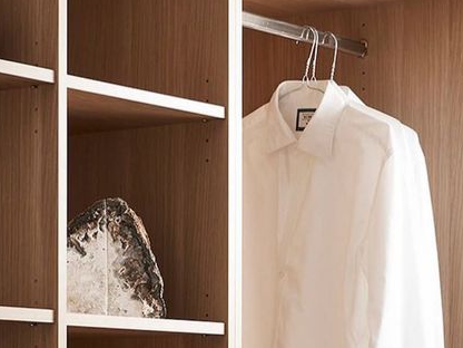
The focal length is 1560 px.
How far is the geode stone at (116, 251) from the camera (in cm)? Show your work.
Edges: (116, 197), (116, 316)
True size ≈ 20.0 cm
Size in the image = 316 - 197 = 119 px
Distance = focal length * true size / size in the image = 1560 * 20.0 / 119 = 262.2 cm
